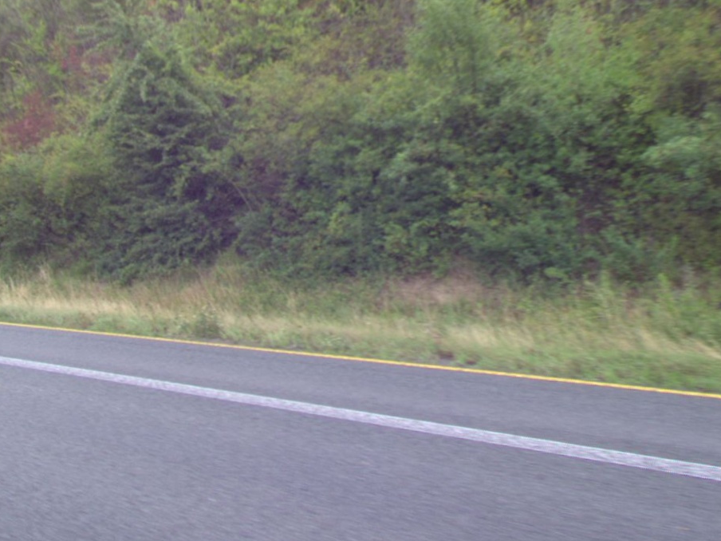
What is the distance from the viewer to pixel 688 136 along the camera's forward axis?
10646mm

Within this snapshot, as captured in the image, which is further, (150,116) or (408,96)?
(150,116)

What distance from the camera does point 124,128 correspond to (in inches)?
657

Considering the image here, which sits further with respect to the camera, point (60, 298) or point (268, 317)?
point (60, 298)

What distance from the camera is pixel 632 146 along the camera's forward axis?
516 inches

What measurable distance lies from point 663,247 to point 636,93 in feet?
7.78

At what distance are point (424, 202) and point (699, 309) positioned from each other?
479cm

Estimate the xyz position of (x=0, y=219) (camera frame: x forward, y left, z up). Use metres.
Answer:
(20.00, 9.51, 1.28)

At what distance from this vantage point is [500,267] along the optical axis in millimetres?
13157

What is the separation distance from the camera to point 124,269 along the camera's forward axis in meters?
17.9

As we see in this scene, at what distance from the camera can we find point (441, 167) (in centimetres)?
1399

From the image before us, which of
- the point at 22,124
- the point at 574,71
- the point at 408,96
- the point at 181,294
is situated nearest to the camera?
the point at 574,71

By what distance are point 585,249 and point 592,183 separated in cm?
152

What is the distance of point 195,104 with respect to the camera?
16401 mm

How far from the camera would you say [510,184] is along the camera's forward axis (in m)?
13.0

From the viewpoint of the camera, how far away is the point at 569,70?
45.5 feet

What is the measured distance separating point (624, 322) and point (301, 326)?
4.68 meters

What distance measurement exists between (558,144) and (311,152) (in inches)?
169

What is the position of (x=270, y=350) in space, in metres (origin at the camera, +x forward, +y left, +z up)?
(10.69, 1.22, -1.05)

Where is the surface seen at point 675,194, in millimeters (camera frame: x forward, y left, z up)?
(12181, -4489, 1092)

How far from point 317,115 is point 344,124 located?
59 centimetres

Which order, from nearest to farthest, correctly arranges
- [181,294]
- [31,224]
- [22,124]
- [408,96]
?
1. [408,96]
2. [181,294]
3. [31,224]
4. [22,124]

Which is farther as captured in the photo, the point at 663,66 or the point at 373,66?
the point at 373,66
